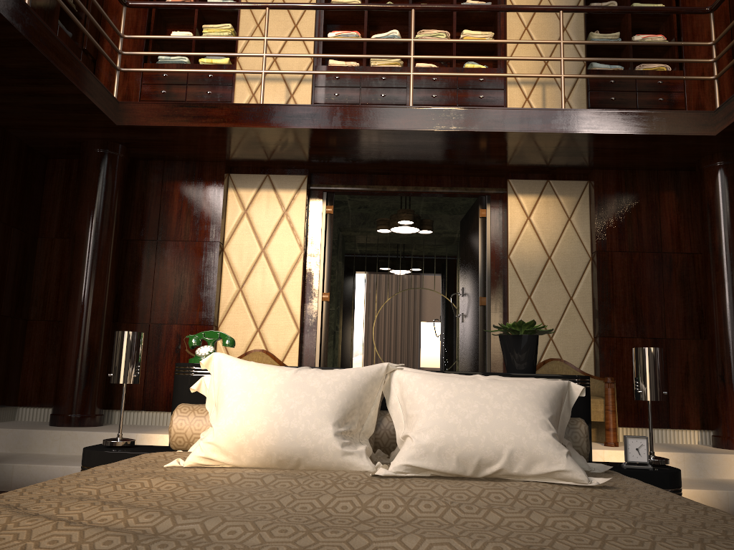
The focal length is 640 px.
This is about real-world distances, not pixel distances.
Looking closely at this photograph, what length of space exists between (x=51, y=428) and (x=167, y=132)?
200 centimetres

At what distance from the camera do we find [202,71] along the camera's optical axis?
4189 millimetres

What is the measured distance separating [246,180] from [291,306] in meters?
1.02

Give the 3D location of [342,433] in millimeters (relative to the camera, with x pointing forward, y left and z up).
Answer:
(1576, 60, -394)

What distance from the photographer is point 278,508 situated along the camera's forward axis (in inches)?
44.1

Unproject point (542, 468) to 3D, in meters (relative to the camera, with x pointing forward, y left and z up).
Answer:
(1.50, -0.41, -0.46)

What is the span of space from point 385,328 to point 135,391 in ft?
8.98

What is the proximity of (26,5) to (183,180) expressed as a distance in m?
1.77

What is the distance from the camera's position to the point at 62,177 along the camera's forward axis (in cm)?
474

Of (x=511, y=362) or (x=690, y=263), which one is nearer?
(x=511, y=362)

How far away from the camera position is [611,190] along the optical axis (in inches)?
181

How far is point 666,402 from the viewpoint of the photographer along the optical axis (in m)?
4.32

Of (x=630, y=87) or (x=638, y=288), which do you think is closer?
(x=638, y=288)

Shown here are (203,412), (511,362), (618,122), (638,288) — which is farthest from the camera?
(638,288)

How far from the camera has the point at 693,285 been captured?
445 cm

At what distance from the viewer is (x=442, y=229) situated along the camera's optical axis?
6310mm

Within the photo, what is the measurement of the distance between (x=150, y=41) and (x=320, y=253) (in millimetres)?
2246

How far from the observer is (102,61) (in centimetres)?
505

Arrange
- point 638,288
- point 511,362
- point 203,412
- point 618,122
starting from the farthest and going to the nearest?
point 638,288
point 618,122
point 511,362
point 203,412

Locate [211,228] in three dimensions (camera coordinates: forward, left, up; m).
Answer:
(4.64, 1.14, 0.34)

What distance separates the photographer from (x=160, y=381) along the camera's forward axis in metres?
4.46

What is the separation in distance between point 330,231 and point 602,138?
6.67 feet

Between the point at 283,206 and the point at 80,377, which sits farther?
the point at 283,206
